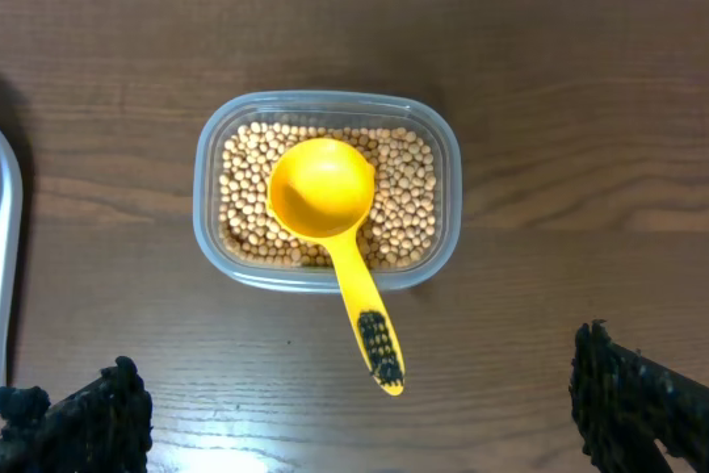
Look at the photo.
| L/R of the bright yellow scoop located at 321,191 w.r.t. gripper | left |
